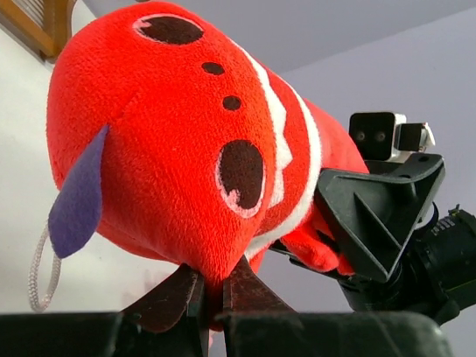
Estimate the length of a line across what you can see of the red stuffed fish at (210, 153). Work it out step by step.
Real size ~ 10.0 cm
Edges: (47, 126), (318, 172)
Apparent size = sqrt((318 - 47)**2 + (172 - 126)**2) = 275 px
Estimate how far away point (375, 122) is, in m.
0.290
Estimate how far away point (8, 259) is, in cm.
31.6
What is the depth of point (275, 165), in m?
0.120
